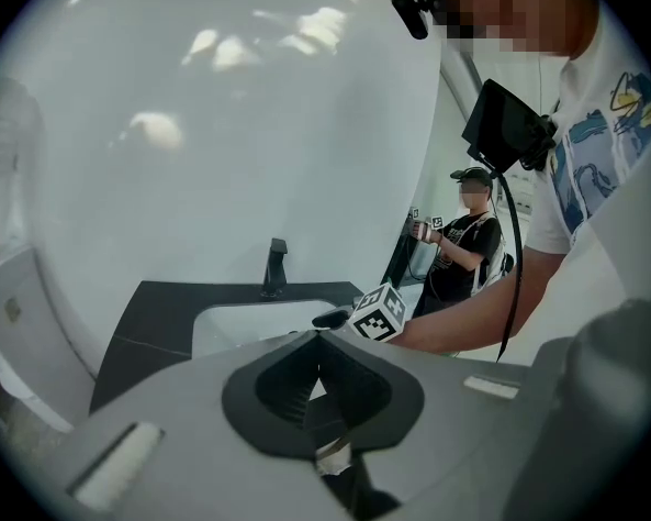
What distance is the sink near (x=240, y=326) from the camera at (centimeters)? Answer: about 44.3 cm
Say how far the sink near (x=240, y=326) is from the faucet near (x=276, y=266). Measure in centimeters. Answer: about 21.4 cm
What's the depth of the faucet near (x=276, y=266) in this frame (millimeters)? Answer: about 452 mm
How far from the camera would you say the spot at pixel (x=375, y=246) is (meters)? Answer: about 0.815 m
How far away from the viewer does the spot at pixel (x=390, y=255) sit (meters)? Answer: about 0.918 m
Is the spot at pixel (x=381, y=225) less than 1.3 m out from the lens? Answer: yes
